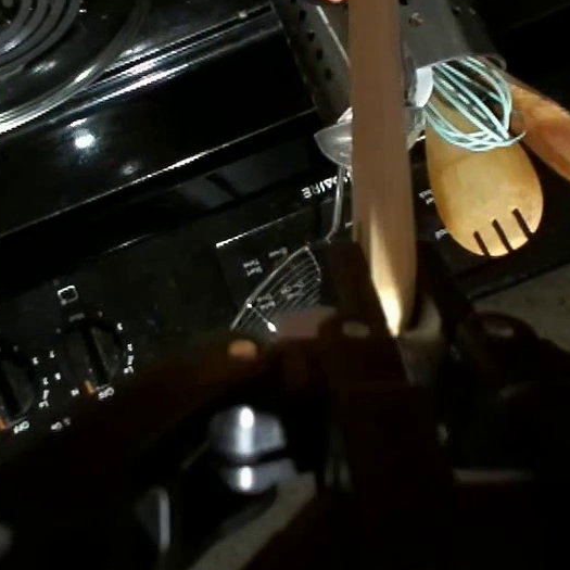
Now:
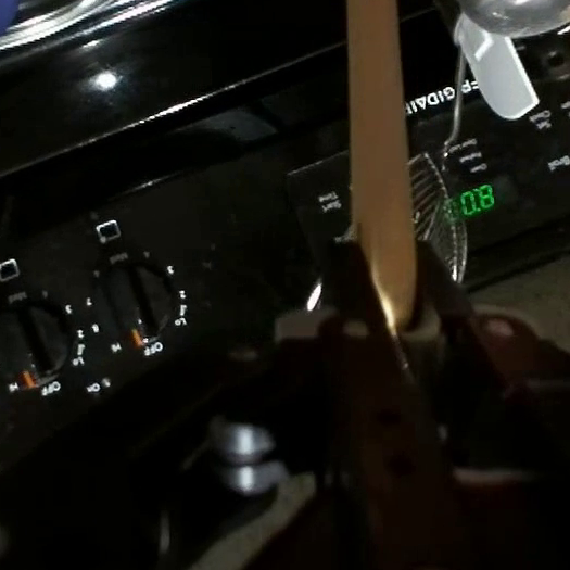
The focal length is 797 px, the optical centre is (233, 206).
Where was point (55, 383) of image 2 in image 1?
[25, 423]
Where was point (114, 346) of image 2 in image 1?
[73, 391]
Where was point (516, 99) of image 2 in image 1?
hidden
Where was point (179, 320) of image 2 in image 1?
[127, 369]
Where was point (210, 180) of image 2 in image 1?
[153, 250]
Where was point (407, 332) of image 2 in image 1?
on the gripper
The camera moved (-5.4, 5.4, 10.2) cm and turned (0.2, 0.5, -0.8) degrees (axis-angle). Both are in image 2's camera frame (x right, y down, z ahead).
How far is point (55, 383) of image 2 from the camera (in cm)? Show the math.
In image 1: (25, 423)
Lens distortion: small
Corrected for the turn = (25, 423) rotated by (-0.2, -0.5, 0.8) degrees = (14, 424)
Disparity in x = 14 − 55 = -41 px
Pixels from centre = 14 − 233 = -219 px
Depth = (focal length × move right − pixels from centre × move ahead) / disparity = (797 × (-5.4) − (-219) × 10.2) / (-41) = (-4303.8 − (-2233.8)) / (-41) = -2070 / (-41) = 50.5 cm
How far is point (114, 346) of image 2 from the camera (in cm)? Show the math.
In image 1: (73, 391)
Lens distortion: small
Corrected for the turn = (73, 391) rotated by (-0.2, -0.5, 0.8) degrees = (63, 392)
Disparity in x = 63 − 114 = -51 px
Pixels from centre = 63 − 233 = -170 px
Depth = (focal length × move right − pixels from centre × move ahead) / disparity = (797 × (-5.4) − (-170) × 10.2) / (-51) = (-4303.8 − (-1734)) / (-51) = -2569.8 / (-51) = 50.4 cm
